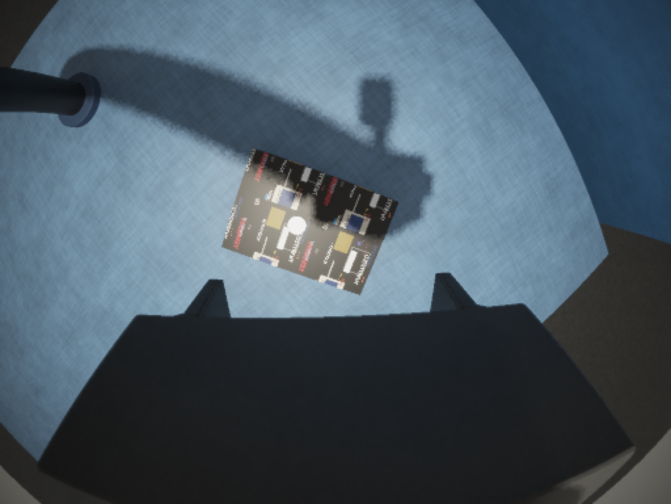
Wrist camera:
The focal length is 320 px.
The coin, left or right of the fingertips, and how much in inches? Number only. Use signs: + is left.
Answer:
1.6
To center the spot at pixel <291, 118> on the gripper's axis, what sideways and vertical motion is required in inches? Number only. Use signs: + is left and down.
Answer:
[1.8, -2.6]
Say which of the spot at pixel <172, 156> and the book is closer to the gripper's fingertips.
Answer:
book
How far is the coin beyond where the jaws currently end, along the gripper axis in inches? Number only.
Answer:
11.4
